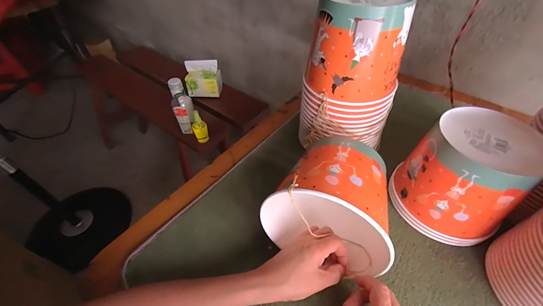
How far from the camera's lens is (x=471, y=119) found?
350 millimetres

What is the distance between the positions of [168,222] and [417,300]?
39.0 centimetres

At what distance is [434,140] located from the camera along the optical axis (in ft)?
1.111

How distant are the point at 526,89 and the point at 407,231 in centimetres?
50.9

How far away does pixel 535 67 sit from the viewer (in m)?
0.544

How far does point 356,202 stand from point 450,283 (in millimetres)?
218

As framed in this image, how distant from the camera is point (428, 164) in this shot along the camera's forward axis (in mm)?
346

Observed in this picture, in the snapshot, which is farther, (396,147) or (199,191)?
(396,147)

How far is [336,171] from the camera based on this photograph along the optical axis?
29.0 centimetres

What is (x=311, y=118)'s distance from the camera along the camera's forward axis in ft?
1.449

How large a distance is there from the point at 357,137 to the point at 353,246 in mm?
186

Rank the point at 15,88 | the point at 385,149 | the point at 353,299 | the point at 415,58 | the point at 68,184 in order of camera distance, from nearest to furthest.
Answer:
the point at 353,299 → the point at 385,149 → the point at 415,58 → the point at 68,184 → the point at 15,88

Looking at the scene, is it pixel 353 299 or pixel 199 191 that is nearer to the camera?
pixel 353 299

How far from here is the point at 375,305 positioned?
10.32 inches

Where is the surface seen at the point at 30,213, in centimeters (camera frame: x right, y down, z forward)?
(-100.4, 25.1, 100.9)

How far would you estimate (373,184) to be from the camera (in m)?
0.295

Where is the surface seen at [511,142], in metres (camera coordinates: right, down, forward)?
(0.320, -0.014, 0.322)

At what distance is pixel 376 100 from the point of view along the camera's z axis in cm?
38.9

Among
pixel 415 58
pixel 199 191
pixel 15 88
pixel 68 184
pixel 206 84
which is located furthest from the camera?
pixel 15 88

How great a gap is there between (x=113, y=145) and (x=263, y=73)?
3.312ft

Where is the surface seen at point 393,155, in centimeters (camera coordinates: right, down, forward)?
(29.5, 0.7, 58.4)

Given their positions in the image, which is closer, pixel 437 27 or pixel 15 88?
pixel 437 27

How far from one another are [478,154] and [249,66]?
101.6 centimetres
